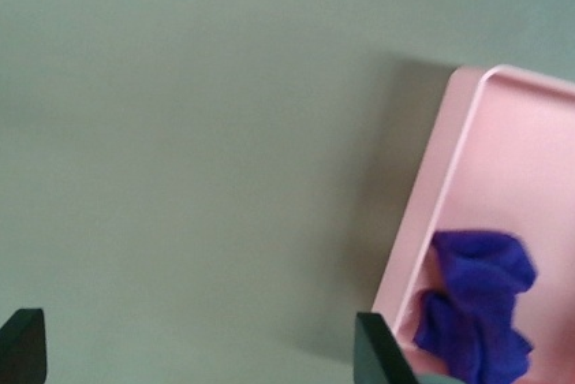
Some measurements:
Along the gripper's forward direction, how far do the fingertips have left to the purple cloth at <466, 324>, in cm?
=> Around 33.1 cm to go.
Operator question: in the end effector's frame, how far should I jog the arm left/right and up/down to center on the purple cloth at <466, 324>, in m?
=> Move the gripper 0.235 m right and 0.169 m down.
